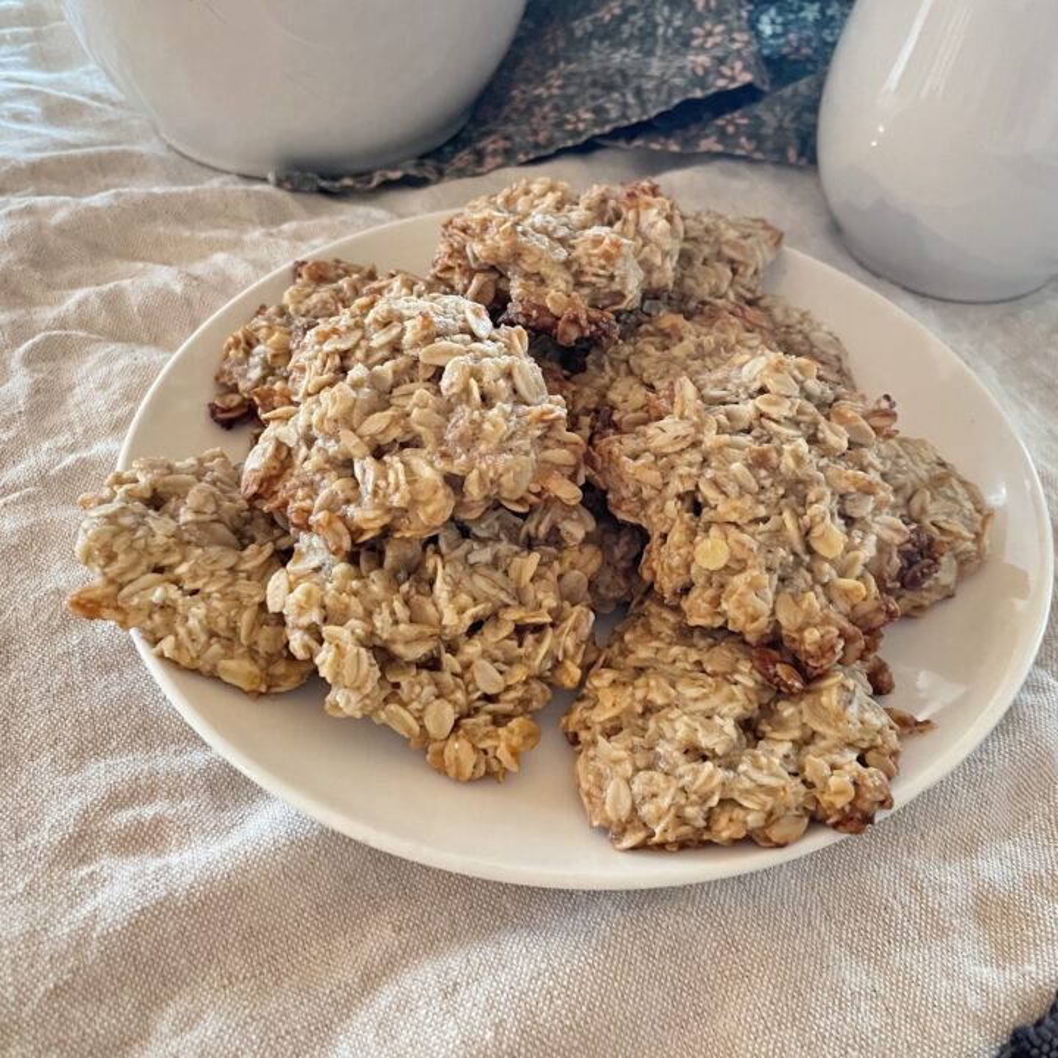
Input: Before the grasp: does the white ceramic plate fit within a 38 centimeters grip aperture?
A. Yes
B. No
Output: A. Yes
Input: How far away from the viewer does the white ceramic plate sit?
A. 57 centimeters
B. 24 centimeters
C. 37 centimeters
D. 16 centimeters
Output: C. 37 centimeters
